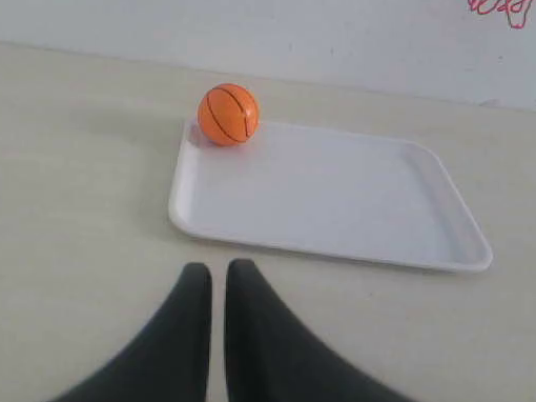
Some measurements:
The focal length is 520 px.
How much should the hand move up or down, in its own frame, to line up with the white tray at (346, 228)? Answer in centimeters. You'd move 11.3 cm down.
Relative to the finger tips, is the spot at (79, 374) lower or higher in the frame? The spot at (79, 374) is lower in the frame.
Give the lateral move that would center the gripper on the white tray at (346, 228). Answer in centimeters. Looks like 10.4 cm to the right.
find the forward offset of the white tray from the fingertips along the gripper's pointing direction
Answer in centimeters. Around 28.7 cm forward.
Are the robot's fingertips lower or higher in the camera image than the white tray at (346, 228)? The robot's fingertips are lower in the camera image.
